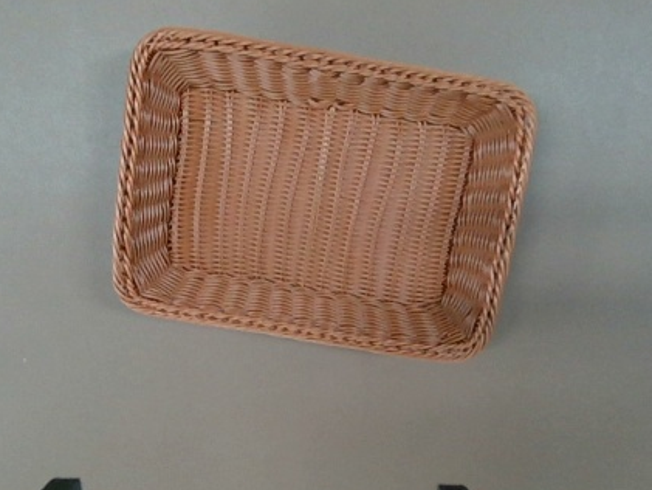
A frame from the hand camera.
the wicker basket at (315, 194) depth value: 57.5 cm
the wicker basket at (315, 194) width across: 34.1 cm
